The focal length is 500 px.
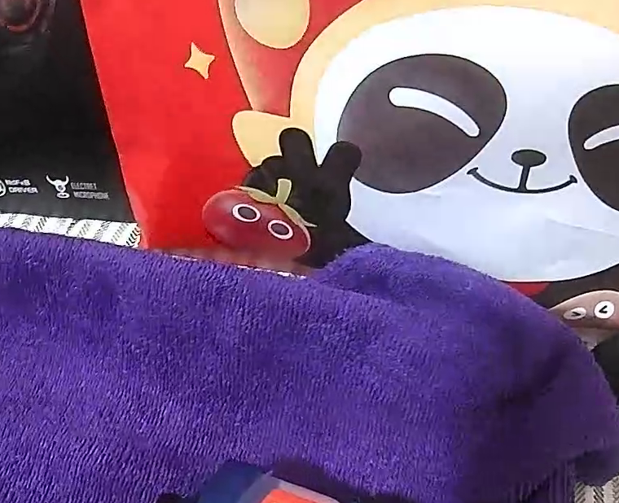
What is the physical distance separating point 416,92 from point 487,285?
0.051m

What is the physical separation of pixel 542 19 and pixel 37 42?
139 mm

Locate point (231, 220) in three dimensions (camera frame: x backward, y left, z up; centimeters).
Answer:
(-15.0, 2.3, 1.0)

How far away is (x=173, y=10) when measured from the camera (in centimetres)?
11.1

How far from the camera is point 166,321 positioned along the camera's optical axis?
0.126 metres

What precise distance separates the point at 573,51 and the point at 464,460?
10.1 centimetres

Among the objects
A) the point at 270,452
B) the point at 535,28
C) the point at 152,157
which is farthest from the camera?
the point at 152,157

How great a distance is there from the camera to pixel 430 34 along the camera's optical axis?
4.05 inches

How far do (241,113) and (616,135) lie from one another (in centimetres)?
9.4

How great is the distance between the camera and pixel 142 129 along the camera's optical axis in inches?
5.45

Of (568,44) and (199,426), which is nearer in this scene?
(568,44)

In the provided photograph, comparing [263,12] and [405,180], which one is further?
[405,180]

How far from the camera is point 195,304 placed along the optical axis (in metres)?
0.124

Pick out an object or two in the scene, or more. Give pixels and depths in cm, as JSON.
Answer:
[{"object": "red panda bag", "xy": [501, 75], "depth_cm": 10.5}, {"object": "purple towel", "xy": [28, 417], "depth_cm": 12.4}]

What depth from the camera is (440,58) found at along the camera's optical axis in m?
0.106

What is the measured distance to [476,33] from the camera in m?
0.100

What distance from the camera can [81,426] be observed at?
124 mm

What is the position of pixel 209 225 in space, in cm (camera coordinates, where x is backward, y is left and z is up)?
(-15.3, 3.0, 0.9)
